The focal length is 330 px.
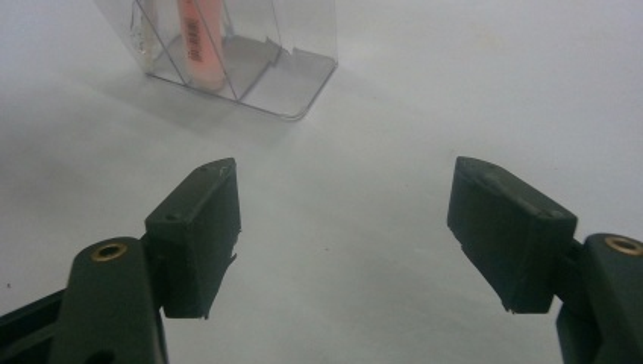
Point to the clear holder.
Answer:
[288, 69]

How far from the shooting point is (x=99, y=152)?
0.635 ft

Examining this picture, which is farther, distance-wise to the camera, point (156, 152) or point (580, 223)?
point (156, 152)

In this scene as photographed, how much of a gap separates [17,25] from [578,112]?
1.375 ft

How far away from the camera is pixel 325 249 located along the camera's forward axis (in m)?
0.150

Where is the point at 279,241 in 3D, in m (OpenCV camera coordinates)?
(-0.019, 0.028, 0.154)

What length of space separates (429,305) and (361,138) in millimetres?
91

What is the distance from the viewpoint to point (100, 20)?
0.890 ft

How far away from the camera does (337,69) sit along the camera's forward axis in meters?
0.213

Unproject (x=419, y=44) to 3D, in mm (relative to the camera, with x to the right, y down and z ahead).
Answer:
(66, -92, 220)

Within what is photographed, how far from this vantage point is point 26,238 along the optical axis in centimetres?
16.6

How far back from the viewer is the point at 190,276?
70 mm

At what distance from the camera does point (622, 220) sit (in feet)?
0.477

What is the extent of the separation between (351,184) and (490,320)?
3.28 inches

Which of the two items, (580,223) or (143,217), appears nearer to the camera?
(580,223)

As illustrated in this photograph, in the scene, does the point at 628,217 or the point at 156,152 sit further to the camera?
the point at 156,152

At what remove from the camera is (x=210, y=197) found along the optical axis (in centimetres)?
7.9

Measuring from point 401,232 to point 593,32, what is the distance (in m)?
0.196
